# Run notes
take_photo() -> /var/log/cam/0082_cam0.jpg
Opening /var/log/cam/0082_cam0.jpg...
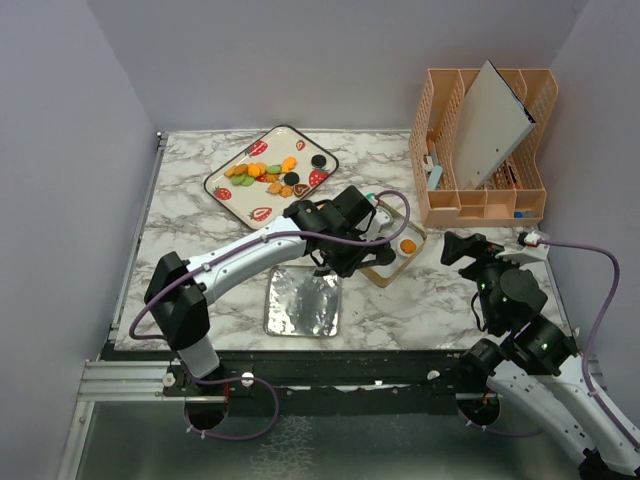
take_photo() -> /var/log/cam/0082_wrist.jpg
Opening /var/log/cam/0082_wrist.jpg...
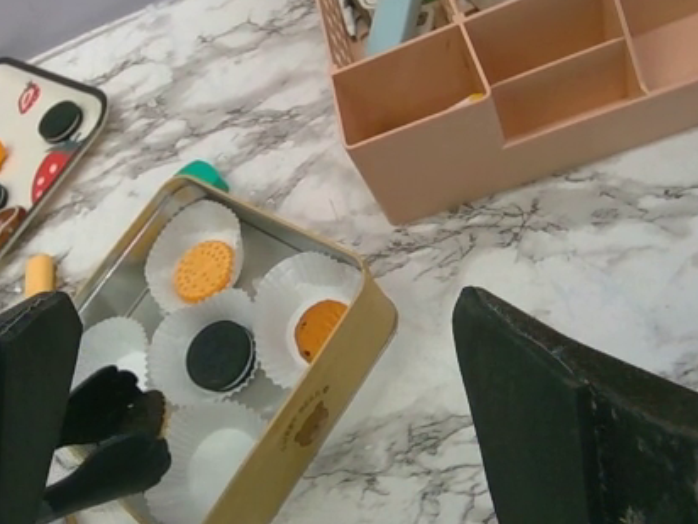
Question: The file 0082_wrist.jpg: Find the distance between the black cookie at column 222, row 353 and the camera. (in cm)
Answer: 42.1cm from the camera.

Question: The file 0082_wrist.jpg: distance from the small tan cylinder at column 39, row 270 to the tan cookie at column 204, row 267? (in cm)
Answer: Somewhere around 16.2cm.

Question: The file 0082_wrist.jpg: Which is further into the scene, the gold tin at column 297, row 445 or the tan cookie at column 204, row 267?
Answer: It's the tan cookie.

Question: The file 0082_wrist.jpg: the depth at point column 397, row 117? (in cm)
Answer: Point column 397, row 117 sits about 43.5cm away.

